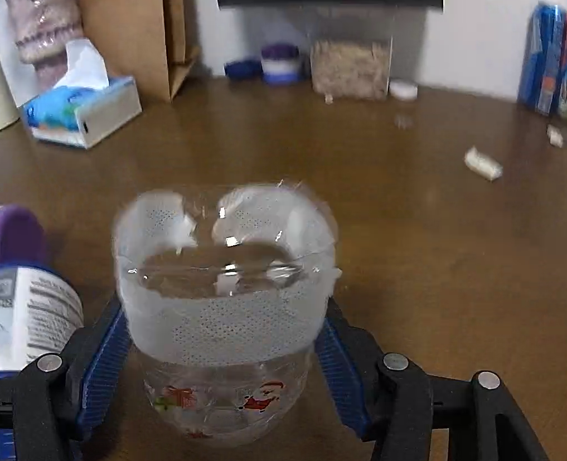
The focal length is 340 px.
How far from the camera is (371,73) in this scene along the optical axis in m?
0.372

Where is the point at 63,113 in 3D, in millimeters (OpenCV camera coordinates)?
(-241, -129, 309)

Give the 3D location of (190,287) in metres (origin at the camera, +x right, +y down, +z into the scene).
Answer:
(-0.023, 0.015, 0.084)

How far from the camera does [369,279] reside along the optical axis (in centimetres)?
20.2

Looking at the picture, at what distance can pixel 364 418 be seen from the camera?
6.9cm

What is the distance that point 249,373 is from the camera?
9.2 centimetres

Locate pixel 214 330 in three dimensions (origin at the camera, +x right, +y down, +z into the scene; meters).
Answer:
(-0.017, 0.025, 0.082)

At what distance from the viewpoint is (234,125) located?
1.173 feet

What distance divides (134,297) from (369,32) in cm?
41.5

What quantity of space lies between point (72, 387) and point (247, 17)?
50.8cm

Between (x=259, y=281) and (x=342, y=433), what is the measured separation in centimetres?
10.1

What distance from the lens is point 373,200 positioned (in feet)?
0.836

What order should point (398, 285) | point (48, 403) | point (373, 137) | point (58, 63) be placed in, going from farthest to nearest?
point (58, 63)
point (373, 137)
point (398, 285)
point (48, 403)

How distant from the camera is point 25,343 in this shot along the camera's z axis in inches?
3.82

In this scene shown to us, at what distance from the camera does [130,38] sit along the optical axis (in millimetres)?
390

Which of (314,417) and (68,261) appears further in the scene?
(68,261)

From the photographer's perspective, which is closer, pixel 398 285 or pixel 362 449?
pixel 362 449

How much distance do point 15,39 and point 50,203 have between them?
1.247 feet

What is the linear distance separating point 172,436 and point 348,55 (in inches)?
15.73

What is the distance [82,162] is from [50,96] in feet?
0.400

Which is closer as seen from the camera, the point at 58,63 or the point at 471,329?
the point at 471,329

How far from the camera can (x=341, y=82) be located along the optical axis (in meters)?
0.388

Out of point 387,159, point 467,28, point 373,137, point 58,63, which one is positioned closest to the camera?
point 387,159
